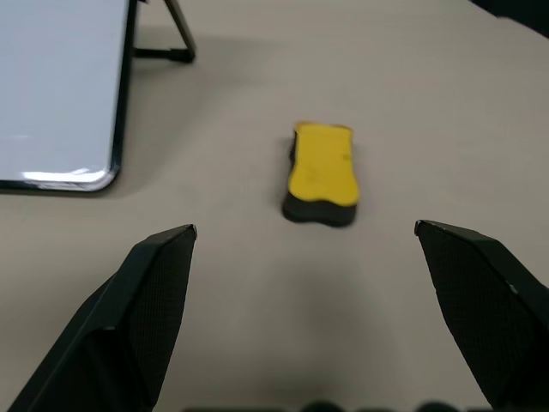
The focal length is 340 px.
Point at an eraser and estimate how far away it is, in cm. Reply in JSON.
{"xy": [321, 173], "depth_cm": 17.9}
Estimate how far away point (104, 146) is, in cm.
16.6
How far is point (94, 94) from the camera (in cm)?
16.8
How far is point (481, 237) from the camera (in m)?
0.079
